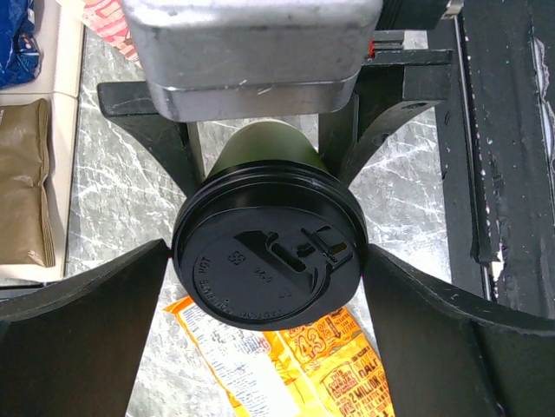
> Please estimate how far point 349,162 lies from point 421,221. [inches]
Approximately 8.7 inches.
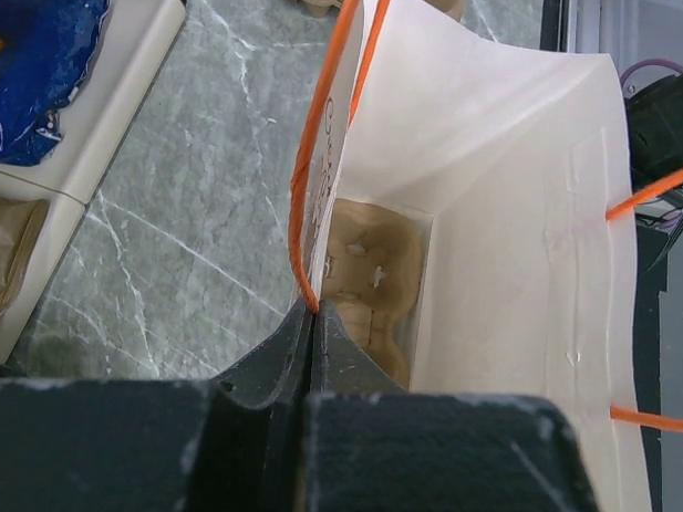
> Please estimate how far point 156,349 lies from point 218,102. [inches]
Approximately 9.9 inches.
